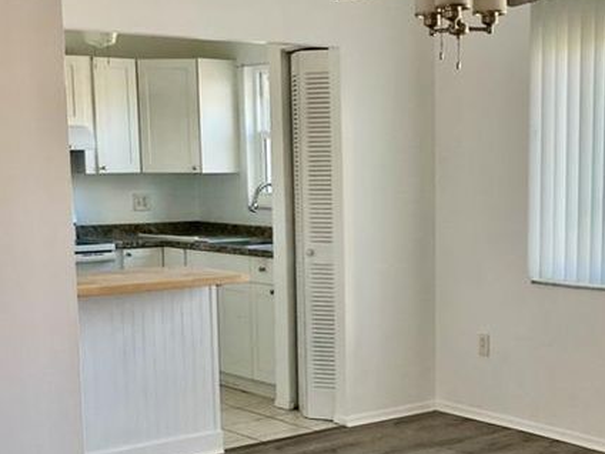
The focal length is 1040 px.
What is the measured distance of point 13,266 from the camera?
356 centimetres

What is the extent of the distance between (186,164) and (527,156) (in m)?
2.97

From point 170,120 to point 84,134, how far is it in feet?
1.99

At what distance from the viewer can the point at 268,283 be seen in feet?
20.5

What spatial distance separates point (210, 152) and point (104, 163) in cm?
73

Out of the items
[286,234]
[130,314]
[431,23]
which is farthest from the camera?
[286,234]

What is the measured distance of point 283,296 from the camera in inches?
234

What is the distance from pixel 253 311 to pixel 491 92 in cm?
199

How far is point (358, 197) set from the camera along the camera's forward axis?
5643 millimetres

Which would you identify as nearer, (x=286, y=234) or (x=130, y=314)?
(x=130, y=314)

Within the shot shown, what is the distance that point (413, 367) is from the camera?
5929mm

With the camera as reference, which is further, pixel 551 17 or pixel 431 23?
pixel 551 17

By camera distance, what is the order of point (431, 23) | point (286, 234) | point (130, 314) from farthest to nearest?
point (286, 234), point (130, 314), point (431, 23)

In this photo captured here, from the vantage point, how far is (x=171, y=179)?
8125 millimetres

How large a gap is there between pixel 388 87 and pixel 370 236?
2.67ft

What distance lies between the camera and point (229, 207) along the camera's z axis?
7.92 m

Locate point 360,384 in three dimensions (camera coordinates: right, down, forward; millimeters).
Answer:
(319, 875, 5707)

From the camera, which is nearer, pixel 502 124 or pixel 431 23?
pixel 431 23

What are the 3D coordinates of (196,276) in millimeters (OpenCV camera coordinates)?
(-496, 237, 4969)

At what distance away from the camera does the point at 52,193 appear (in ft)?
11.9

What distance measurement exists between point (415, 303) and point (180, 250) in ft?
6.41

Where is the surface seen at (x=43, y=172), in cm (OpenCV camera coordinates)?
(-86, -18, 361)

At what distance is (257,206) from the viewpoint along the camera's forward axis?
7636mm
